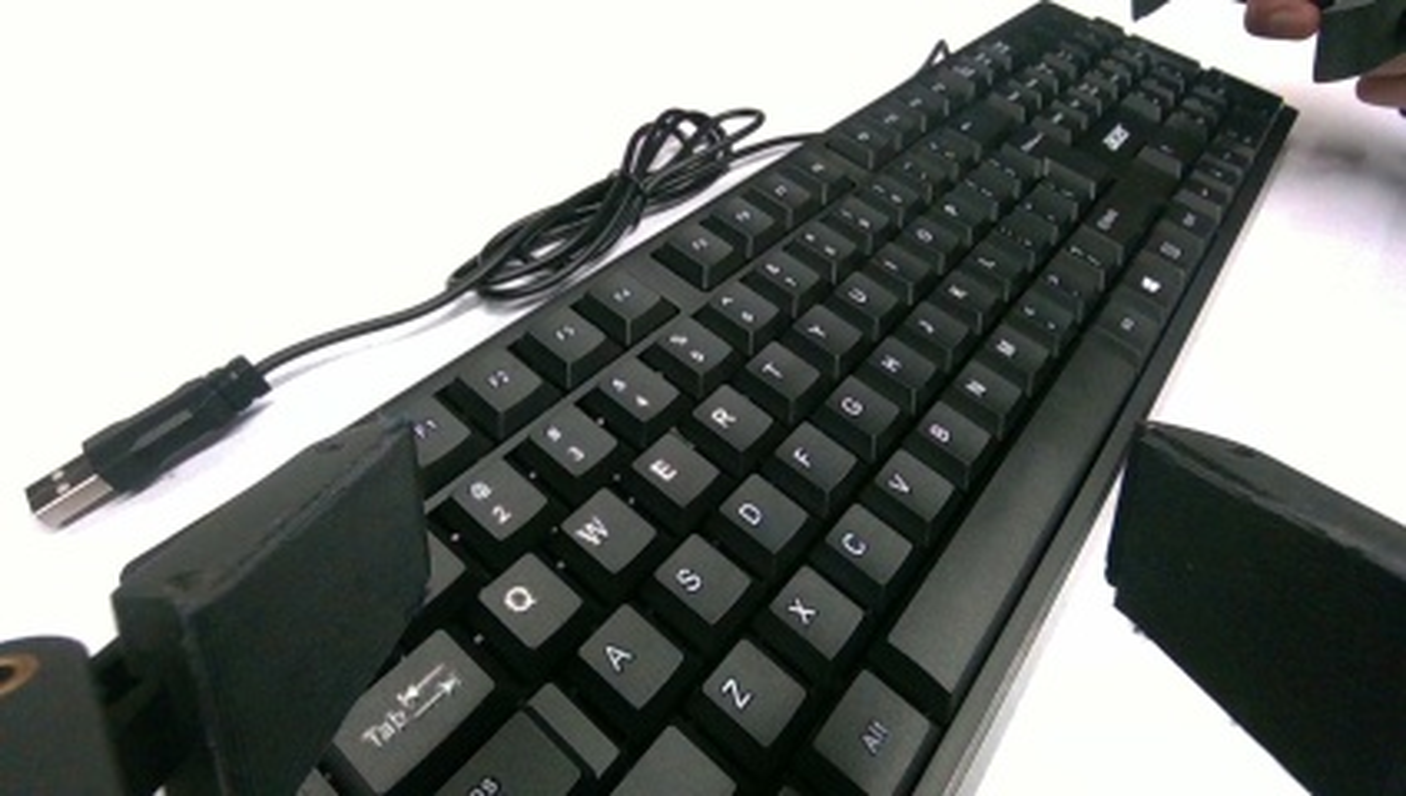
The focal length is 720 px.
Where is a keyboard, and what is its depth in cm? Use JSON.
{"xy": [774, 452], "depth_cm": 15.3}
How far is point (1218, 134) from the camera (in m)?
0.290
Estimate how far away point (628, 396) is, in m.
0.155
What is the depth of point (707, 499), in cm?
14.5
